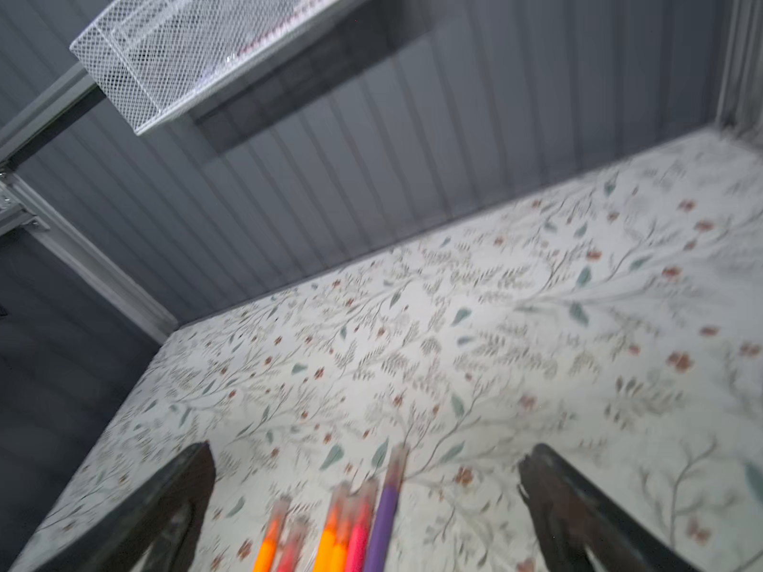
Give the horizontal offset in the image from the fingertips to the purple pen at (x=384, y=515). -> right 1.6 cm
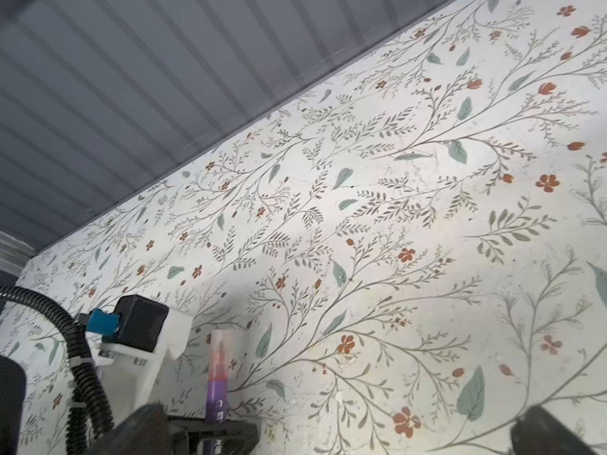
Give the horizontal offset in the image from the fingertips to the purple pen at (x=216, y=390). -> left 9.6 cm
